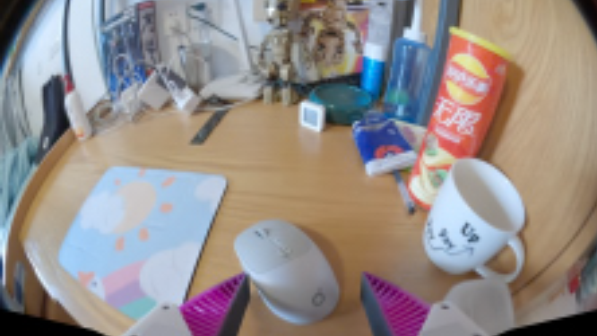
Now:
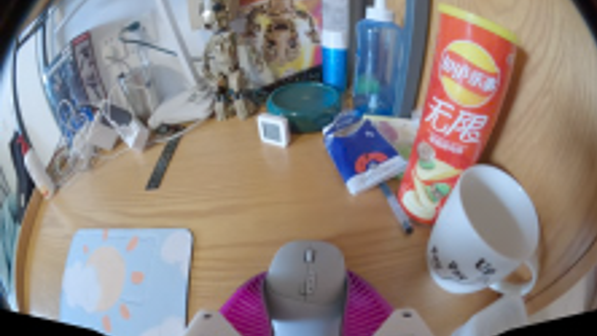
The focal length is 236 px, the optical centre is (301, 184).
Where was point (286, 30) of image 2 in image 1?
[335, 38]
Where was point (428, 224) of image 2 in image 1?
[428, 207]
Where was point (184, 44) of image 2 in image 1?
[245, 32]
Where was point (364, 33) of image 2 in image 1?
[399, 49]
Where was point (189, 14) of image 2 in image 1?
[253, 7]
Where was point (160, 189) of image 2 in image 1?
[202, 145]
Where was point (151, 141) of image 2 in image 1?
[201, 107]
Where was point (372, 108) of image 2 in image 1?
[398, 116]
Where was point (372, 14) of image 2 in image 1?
[408, 34]
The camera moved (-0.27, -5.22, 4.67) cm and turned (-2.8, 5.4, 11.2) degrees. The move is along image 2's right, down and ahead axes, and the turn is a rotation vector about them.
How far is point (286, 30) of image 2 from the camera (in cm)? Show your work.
Same point in image 1: (335, 38)
Lens distortion: too large to triangulate
Estimated depth ~ 35.0 cm
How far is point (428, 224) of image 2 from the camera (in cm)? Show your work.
Same point in image 1: (428, 207)
Lens distortion: too large to triangulate
Estimated depth ~ 22.2 cm
